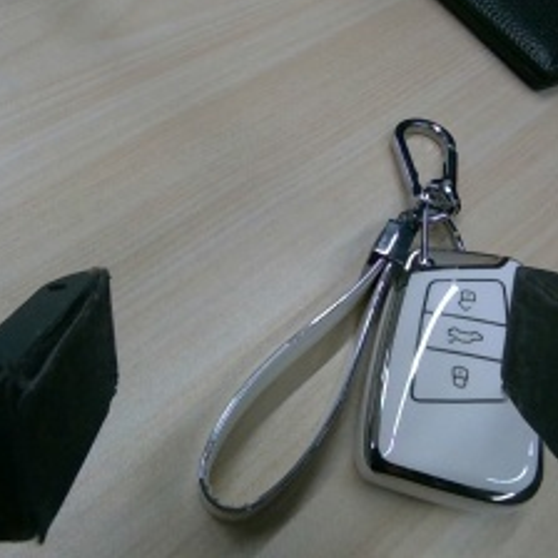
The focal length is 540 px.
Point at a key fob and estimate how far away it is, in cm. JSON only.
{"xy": [449, 444], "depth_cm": 11.8}
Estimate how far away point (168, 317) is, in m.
0.145
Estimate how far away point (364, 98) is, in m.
0.203
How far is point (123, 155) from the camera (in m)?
0.176
